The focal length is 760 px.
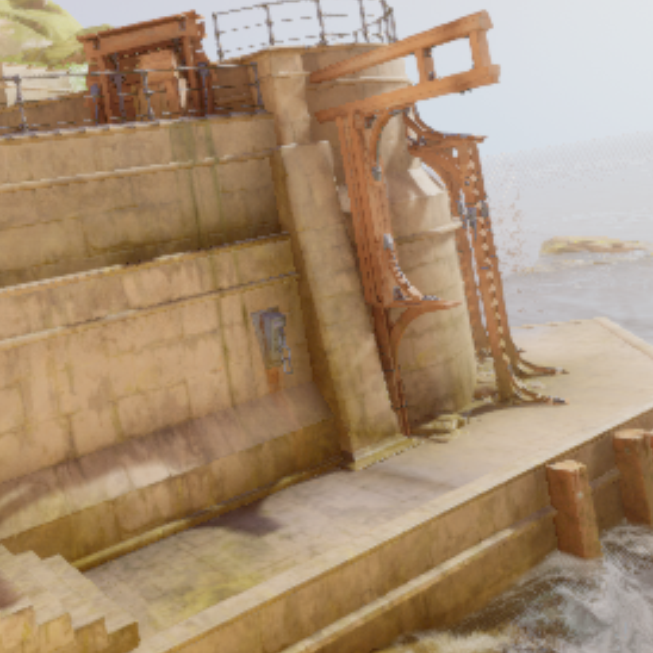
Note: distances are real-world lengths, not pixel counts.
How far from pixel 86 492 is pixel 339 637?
11.9 ft

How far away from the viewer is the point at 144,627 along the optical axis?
29.8ft

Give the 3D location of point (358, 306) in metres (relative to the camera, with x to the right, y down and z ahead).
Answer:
(0.45, -0.43, 13.62)

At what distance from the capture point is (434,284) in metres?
15.1

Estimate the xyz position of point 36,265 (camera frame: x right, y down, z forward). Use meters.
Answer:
(-4.12, -0.83, 10.36)

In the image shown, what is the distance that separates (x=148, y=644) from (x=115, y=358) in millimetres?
3899

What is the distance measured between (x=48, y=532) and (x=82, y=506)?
0.55 meters

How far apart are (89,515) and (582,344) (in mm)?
12710

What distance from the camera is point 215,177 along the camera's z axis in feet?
40.4

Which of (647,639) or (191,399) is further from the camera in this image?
(647,639)

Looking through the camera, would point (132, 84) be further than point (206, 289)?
Yes

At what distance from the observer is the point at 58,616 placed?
26.3 feet

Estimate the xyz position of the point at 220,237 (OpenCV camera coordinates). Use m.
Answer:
(-1.76, -1.48, 12.44)

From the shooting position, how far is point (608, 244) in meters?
44.7

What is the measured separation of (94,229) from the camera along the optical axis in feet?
35.8

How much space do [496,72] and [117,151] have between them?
18.5 feet

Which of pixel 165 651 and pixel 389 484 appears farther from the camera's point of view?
pixel 389 484

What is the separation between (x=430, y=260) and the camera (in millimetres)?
14970

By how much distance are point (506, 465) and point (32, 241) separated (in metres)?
7.71

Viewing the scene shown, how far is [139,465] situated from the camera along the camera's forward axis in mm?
11203

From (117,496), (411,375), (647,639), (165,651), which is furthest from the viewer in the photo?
(411,375)

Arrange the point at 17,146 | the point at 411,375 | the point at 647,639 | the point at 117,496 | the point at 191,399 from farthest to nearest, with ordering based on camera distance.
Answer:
the point at 411,375 → the point at 647,639 → the point at 191,399 → the point at 117,496 → the point at 17,146

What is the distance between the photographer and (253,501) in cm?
1224
